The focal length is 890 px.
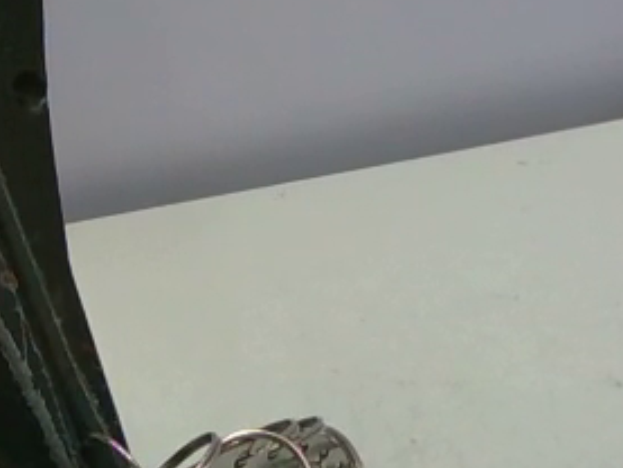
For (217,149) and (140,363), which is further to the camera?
(217,149)

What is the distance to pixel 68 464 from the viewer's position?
146 millimetres

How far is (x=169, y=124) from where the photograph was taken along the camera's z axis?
0.745m

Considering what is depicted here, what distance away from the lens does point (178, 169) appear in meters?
0.774

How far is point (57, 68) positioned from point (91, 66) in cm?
2.7

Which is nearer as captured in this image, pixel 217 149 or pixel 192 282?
pixel 192 282

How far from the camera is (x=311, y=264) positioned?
69.9 centimetres

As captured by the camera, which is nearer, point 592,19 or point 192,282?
point 192,282

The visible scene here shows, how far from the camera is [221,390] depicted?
1.963ft

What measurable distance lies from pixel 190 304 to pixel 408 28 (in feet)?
0.999

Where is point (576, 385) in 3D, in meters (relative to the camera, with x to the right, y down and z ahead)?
(0.167, 0.095, 0.600)

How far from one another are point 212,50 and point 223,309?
0.703 ft

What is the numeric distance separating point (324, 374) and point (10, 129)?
1.539 feet

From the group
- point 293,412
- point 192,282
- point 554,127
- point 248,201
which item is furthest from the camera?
point 554,127

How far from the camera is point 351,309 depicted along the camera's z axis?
0.659 meters

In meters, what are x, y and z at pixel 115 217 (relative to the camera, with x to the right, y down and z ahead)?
(-0.169, -0.014, 0.755)

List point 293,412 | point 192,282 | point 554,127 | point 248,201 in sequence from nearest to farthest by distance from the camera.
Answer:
point 293,412 < point 192,282 < point 248,201 < point 554,127

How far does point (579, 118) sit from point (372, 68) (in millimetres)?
233

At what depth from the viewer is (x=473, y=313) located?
2.145ft

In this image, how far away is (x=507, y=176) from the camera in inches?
31.05

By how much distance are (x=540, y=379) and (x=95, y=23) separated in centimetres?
41.2

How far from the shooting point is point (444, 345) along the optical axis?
630 mm

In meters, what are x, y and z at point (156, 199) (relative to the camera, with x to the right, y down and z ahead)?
(-0.139, -0.031, 0.786)
